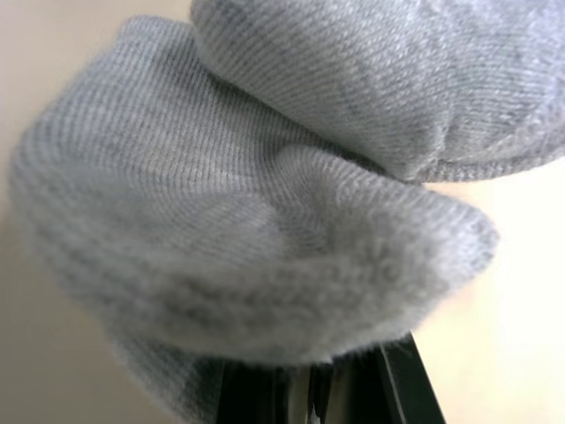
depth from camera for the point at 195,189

about 7.1 centimeters

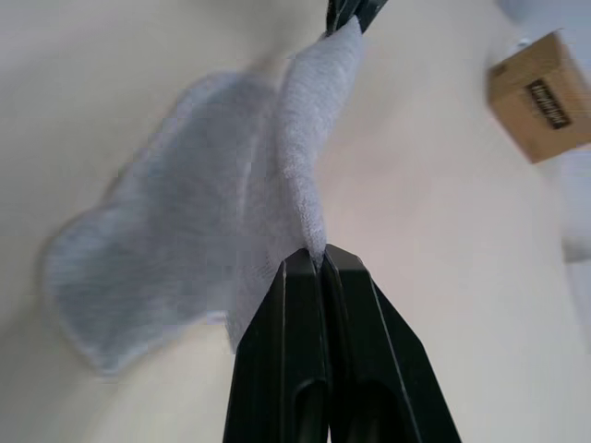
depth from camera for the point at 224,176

about 18.6 centimeters

